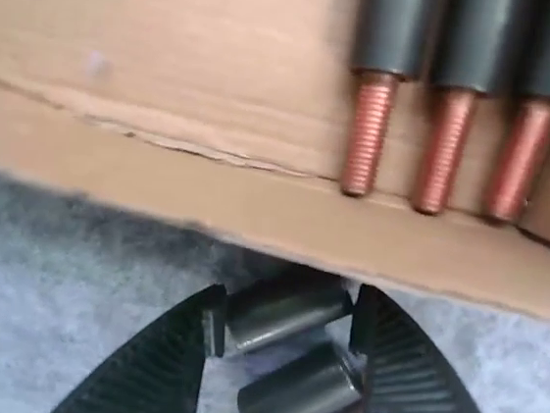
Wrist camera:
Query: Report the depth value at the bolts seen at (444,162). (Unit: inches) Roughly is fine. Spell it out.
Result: Five inches
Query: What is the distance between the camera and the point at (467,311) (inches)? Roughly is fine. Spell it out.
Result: Five inches
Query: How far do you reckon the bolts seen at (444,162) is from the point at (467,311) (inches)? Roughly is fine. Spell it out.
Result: Two inches
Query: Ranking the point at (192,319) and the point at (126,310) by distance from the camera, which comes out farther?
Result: The point at (126,310)
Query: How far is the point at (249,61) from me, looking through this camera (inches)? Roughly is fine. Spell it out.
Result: Five inches
